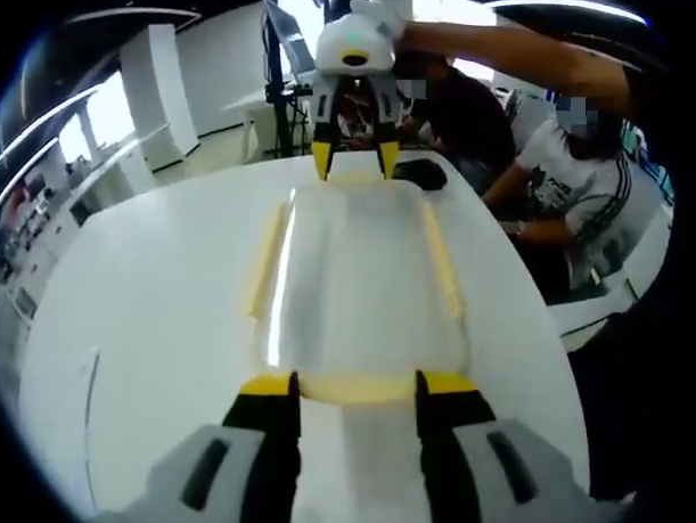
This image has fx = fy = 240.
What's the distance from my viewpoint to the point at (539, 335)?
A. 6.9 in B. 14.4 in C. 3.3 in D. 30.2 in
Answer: A. 6.9 in
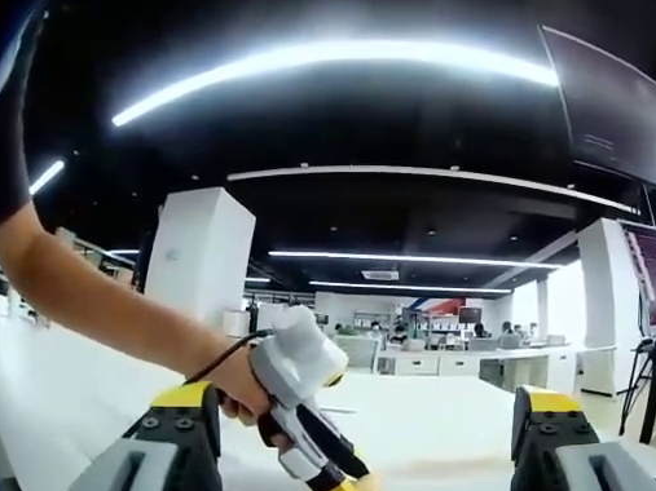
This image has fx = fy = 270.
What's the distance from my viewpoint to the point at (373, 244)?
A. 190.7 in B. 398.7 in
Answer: A. 190.7 in
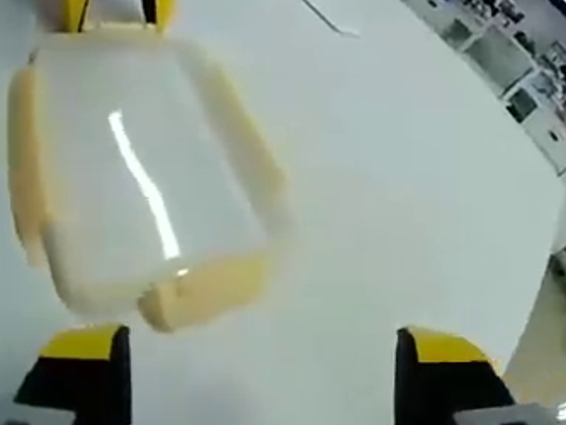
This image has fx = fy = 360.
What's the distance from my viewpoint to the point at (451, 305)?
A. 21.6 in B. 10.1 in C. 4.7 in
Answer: B. 10.1 in
